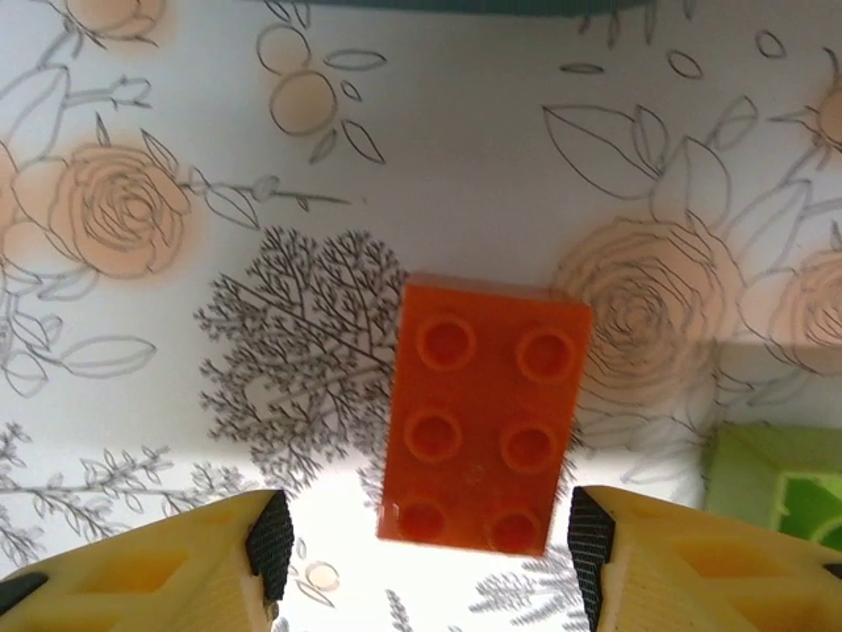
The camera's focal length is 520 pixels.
hand lined up w/ the orange brick at column 484, row 428 to within 3 centimeters?
A: Yes B: No
A
Estimate how far from the lens the orange brick at column 484, row 428 is.
A: 8.8 centimeters B: 15.0 centimeters
A
